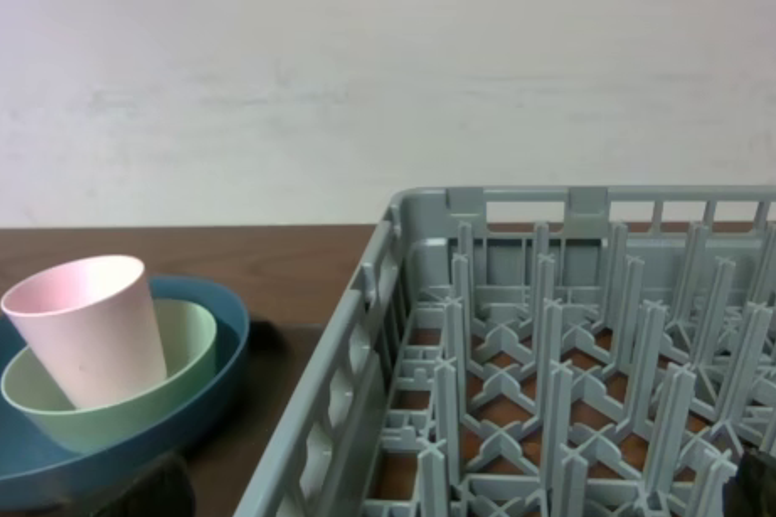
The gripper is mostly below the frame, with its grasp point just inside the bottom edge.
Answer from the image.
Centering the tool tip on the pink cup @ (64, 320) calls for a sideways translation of twenty-one centimetres to the left.
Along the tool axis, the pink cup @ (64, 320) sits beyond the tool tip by nineteen centimetres.
